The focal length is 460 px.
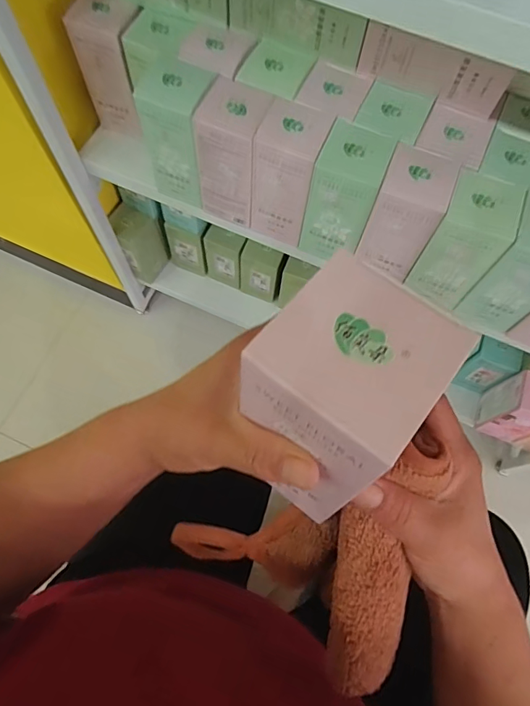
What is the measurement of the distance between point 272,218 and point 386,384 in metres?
0.40

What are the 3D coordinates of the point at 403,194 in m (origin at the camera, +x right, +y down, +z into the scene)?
(0.127, -0.145, 0.424)

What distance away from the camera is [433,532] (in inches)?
9.46

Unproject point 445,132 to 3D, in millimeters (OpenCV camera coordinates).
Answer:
(173, -212, 446)

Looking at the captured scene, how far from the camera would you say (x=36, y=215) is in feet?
3.26

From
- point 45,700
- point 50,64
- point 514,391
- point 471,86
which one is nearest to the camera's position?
point 45,700

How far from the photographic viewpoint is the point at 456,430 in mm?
257

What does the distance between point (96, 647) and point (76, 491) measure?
0.254 feet

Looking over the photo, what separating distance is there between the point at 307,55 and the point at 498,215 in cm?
24.7

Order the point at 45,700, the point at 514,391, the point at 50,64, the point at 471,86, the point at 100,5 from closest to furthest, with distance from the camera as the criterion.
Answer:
the point at 45,700, the point at 471,86, the point at 100,5, the point at 50,64, the point at 514,391

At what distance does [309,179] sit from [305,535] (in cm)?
32.8

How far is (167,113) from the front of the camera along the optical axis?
0.45 metres

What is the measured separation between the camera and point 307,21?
44.4 cm

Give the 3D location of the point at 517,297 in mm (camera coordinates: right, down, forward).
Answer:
(252, -55, 465)

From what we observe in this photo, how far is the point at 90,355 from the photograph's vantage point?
3.429ft

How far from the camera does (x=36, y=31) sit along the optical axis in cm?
50.9

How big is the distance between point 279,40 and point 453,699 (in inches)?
22.07

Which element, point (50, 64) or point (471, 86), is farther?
point (50, 64)

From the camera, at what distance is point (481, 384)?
0.76 meters

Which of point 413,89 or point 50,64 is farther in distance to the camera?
point 50,64

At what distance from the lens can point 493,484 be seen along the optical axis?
36.05 inches

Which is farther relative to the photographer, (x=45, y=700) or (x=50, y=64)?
(x=50, y=64)

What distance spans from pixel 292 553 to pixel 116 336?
0.86 meters
